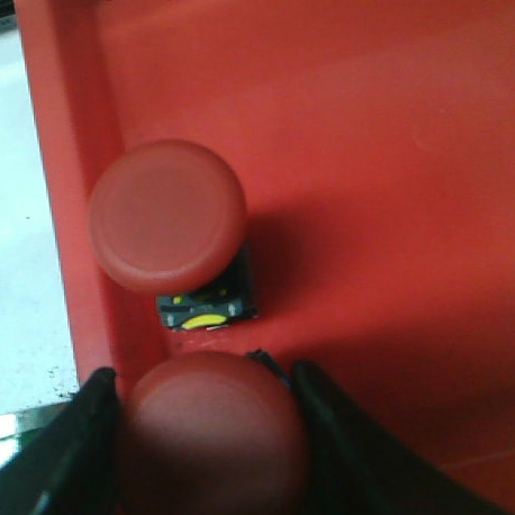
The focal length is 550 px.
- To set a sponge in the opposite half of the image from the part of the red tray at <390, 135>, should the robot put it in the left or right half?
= left
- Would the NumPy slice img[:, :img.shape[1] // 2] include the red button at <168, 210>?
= yes
